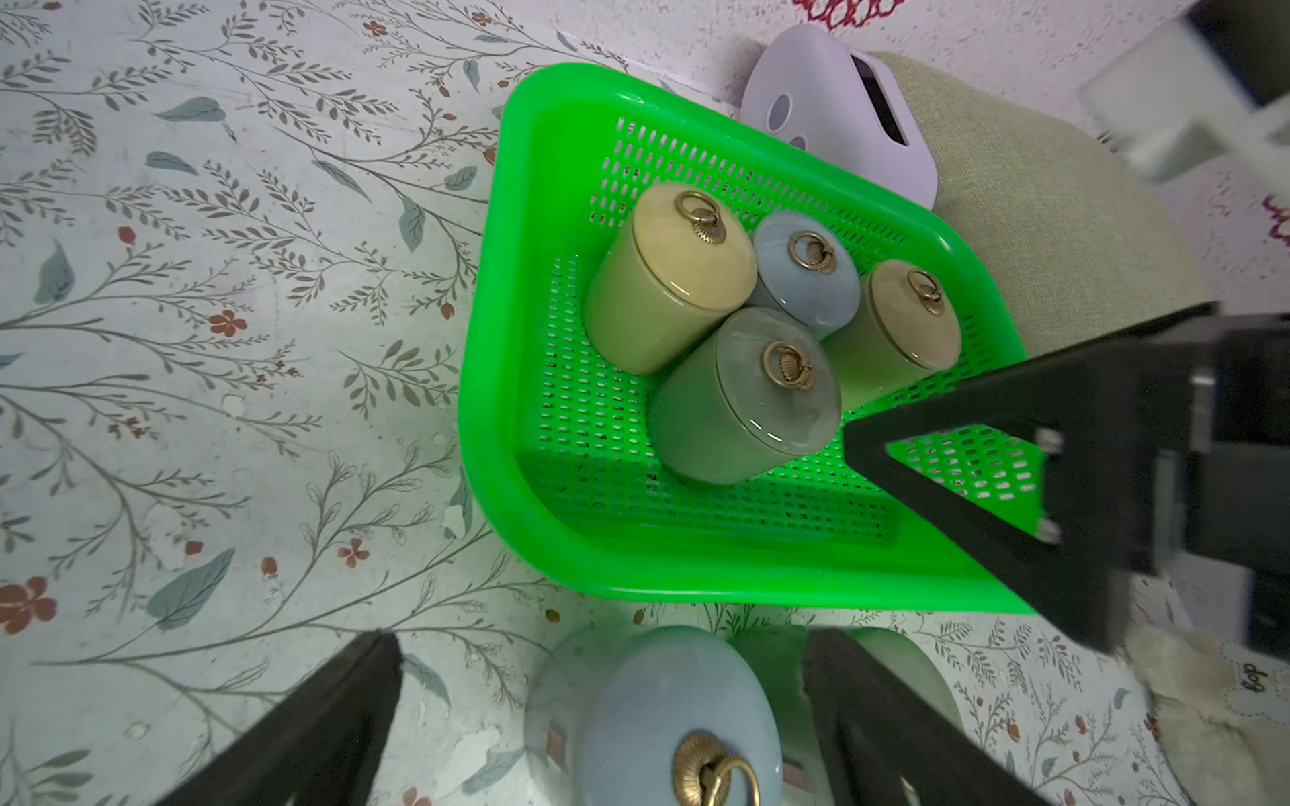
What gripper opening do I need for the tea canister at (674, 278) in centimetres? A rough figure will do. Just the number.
7
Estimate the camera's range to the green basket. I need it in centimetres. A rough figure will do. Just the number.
30
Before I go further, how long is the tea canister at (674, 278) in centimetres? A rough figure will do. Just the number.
11
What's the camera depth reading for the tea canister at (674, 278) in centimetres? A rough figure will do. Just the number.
23
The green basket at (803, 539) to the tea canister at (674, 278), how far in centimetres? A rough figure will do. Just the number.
19
